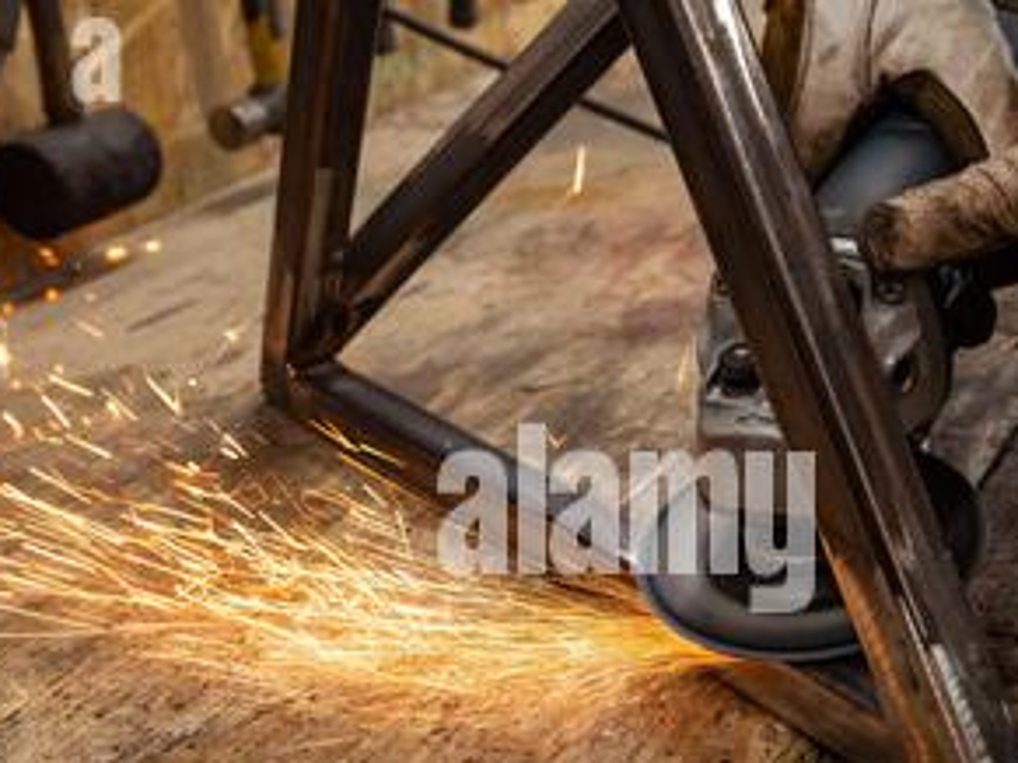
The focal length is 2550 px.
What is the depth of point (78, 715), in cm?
95.6
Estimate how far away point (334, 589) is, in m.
1.038
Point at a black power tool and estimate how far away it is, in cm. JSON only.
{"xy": [750, 428], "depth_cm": 91.2}
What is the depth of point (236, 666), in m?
0.985
